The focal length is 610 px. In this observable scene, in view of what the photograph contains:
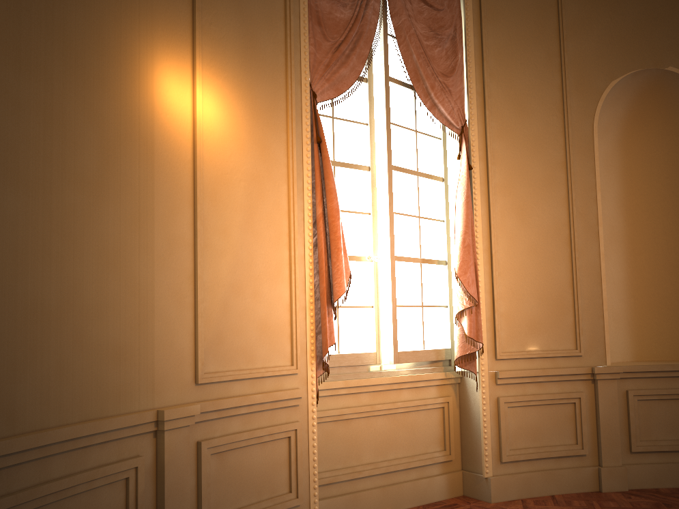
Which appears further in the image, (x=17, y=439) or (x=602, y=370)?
(x=602, y=370)

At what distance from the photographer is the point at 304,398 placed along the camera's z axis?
338 cm

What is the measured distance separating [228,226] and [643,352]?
11.7 feet

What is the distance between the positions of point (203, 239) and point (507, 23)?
3001mm

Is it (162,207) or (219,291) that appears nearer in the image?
(162,207)

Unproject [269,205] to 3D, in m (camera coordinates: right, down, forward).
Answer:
(-0.38, -0.27, 3.36)

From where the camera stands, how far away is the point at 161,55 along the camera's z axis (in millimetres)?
2849

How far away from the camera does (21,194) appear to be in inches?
83.2

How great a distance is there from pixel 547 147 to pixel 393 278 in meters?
1.61

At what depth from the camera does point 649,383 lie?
170 inches

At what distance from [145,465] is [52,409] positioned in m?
0.55

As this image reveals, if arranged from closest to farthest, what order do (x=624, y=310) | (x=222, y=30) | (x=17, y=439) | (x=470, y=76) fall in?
(x=17, y=439) → (x=222, y=30) → (x=470, y=76) → (x=624, y=310)

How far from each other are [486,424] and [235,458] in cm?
189

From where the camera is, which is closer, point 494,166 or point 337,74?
point 337,74

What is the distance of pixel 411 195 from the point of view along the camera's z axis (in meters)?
4.24

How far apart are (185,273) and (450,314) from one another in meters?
2.17

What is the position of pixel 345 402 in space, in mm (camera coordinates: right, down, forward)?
(39, 953, 3845)

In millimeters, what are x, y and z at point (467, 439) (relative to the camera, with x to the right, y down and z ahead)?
(921, 1331, 4249)

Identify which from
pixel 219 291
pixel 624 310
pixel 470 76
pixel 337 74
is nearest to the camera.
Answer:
pixel 219 291

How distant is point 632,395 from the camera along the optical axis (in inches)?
169

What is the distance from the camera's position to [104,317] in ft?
7.95

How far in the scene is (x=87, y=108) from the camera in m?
2.44

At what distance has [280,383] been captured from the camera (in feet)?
10.7
